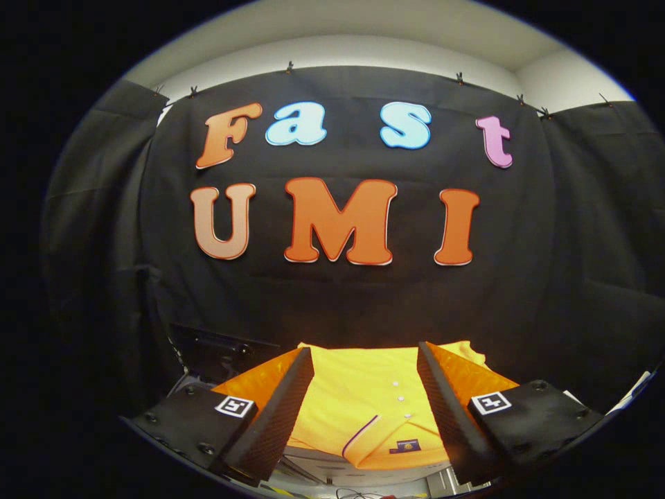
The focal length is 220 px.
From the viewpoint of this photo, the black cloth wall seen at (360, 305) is 78.2 centimetres away.
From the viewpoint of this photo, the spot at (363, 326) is 78.8 centimetres away.
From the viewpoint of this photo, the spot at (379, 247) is 76.1 centimetres away.
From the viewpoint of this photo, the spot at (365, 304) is 78.0 centimetres away.
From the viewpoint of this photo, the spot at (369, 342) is 79.1 centimetres away.
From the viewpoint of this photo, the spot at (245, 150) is 74.1 centimetres away.
